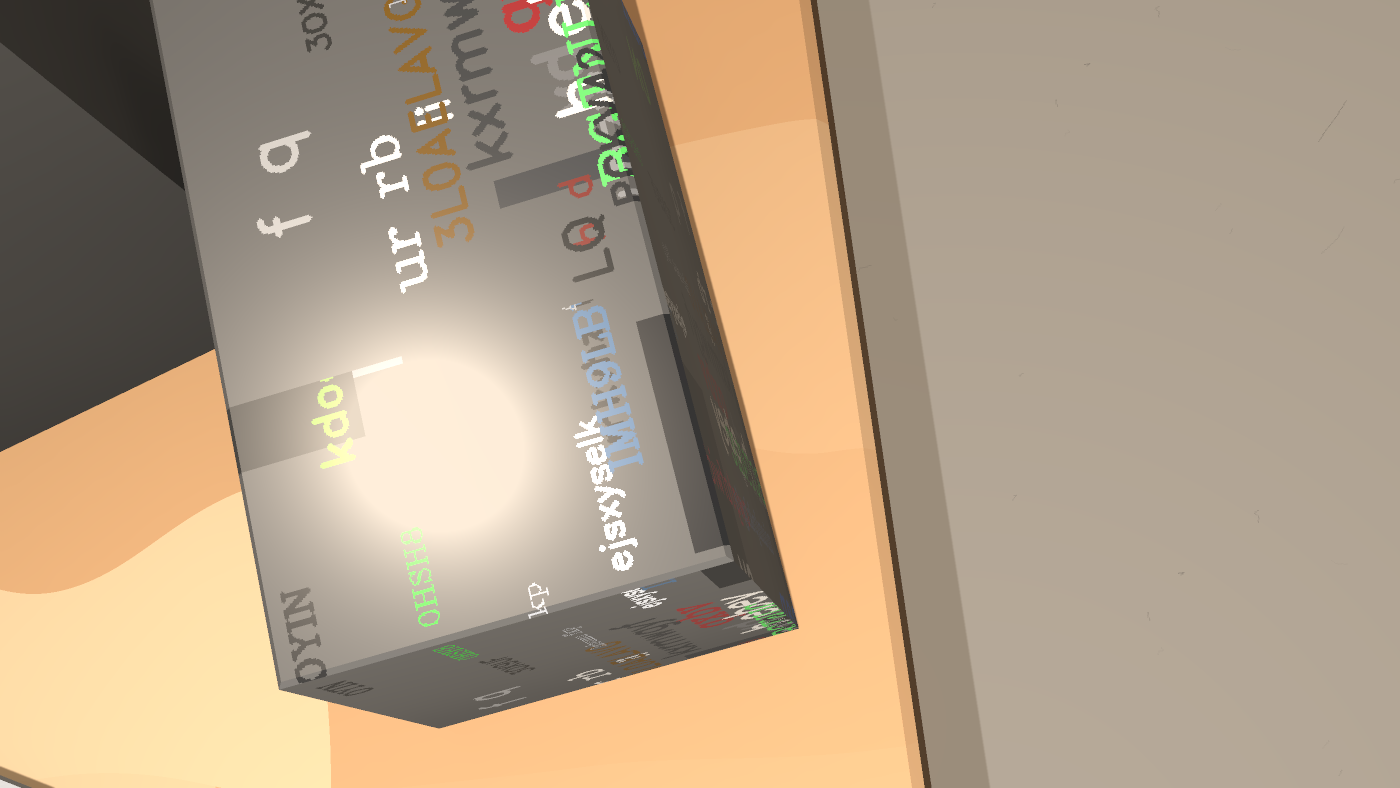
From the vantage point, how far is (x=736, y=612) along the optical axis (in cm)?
29.2

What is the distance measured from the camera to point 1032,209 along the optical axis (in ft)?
4.267

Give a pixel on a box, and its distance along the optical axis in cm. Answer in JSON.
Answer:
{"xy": [463, 350], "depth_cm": 26.6}

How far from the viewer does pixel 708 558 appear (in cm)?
25.3

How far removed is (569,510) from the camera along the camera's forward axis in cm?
25.8

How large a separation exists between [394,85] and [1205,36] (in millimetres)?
1122

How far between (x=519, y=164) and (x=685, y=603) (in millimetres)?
67

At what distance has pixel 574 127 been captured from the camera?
271mm

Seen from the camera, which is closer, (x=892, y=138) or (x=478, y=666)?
(x=478, y=666)

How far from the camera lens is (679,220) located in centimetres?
32.2

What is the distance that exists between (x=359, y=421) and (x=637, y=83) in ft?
0.280

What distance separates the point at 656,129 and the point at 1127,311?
987 mm

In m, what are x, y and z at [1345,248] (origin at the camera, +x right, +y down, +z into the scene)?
(0.426, -0.096, 1.258)

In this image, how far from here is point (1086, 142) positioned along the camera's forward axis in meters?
1.306

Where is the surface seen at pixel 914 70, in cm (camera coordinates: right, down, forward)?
(15.1, -22.8, 133.9)

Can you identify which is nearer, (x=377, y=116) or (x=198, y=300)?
(x=377, y=116)

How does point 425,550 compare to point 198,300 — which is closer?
point 425,550

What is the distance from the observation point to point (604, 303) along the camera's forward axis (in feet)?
0.866
